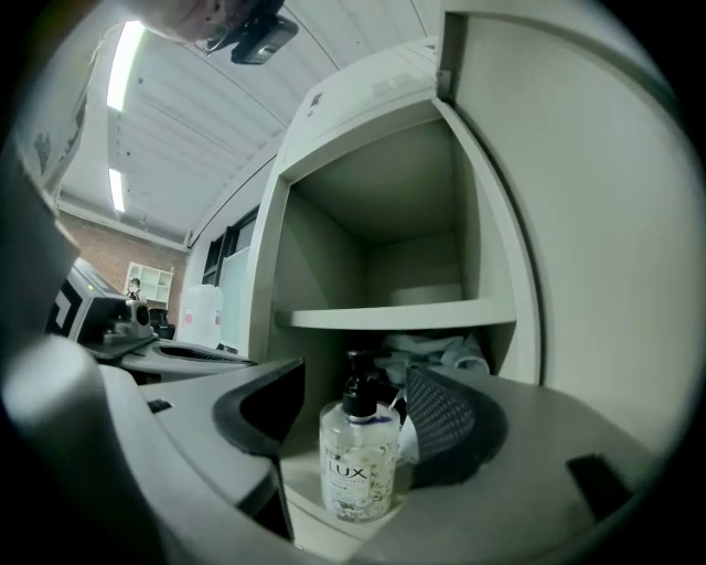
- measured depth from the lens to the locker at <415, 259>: 49 cm
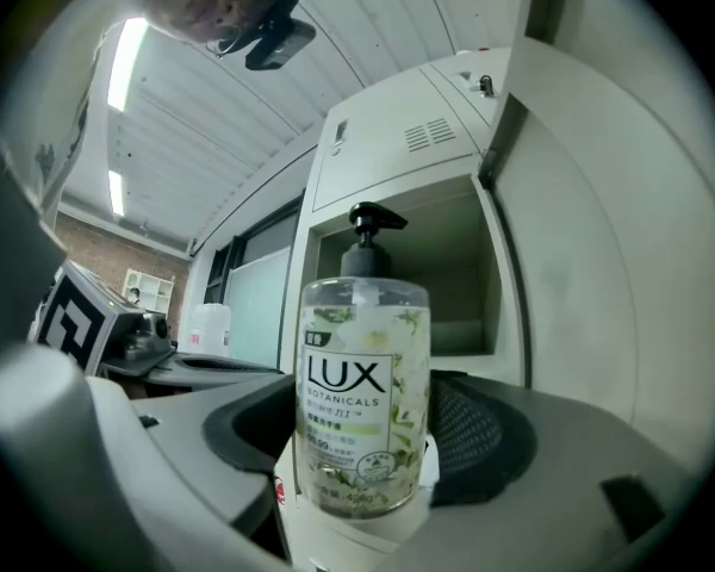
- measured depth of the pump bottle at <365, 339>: 6 cm
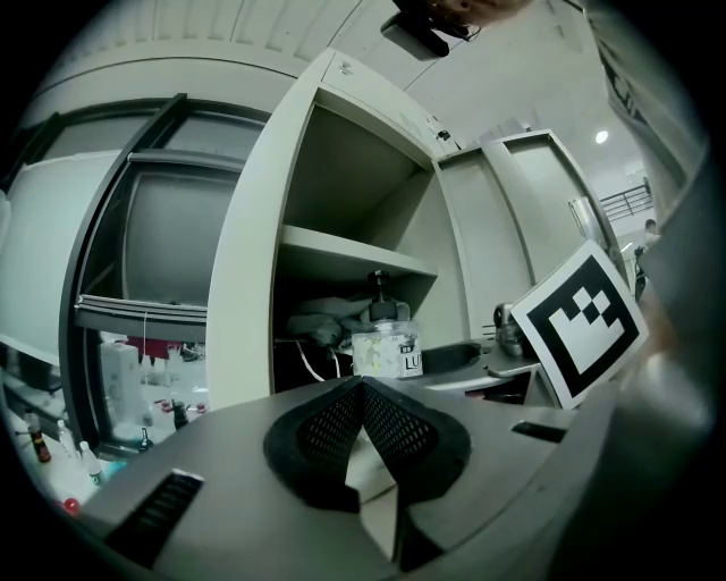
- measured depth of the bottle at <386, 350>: 14 cm
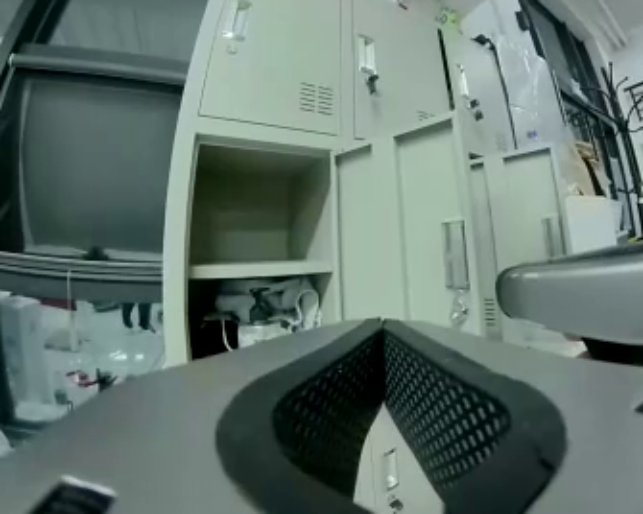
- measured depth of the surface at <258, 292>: 68 cm
